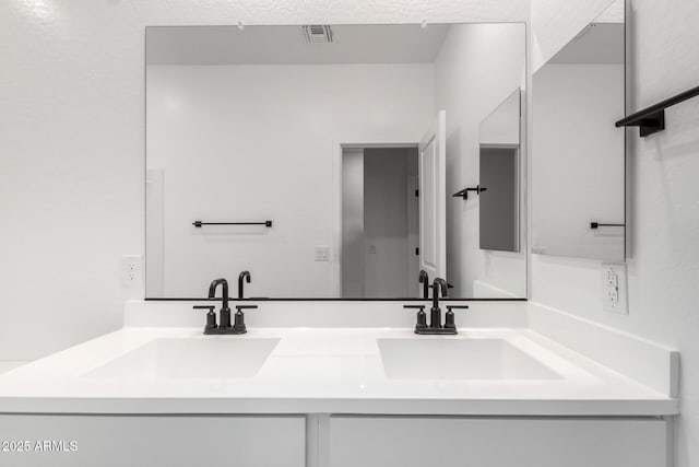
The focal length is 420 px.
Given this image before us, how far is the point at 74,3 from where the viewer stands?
148 cm

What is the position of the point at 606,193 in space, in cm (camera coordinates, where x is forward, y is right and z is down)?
(97, 59, -9)

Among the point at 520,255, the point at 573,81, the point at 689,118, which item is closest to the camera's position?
the point at 689,118

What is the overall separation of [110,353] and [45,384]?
0.29 metres

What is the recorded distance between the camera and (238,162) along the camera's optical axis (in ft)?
4.90

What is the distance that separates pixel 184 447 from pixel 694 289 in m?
0.97

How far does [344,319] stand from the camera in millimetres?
1457

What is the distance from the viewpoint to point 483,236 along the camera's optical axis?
1.46m

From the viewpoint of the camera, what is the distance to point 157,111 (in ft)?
4.84

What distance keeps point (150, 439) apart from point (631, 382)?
3.21 feet

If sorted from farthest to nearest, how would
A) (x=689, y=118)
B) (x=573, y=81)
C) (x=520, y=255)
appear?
(x=520, y=255), (x=573, y=81), (x=689, y=118)

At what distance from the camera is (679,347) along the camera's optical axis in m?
0.78

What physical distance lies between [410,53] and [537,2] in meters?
0.43

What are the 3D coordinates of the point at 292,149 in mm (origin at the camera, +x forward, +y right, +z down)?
(1510, -204, -299)

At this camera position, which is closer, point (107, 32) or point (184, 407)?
point (184, 407)

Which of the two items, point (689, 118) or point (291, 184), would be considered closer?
point (689, 118)

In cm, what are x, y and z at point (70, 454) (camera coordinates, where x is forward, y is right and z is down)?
(81, -53, 42)

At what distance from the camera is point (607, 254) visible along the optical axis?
3.15ft

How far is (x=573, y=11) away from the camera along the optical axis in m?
1.16

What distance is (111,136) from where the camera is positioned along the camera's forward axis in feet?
4.86

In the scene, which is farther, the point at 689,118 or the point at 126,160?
the point at 126,160

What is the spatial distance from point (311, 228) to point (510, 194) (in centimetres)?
69

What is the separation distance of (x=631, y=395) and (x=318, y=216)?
1027mm
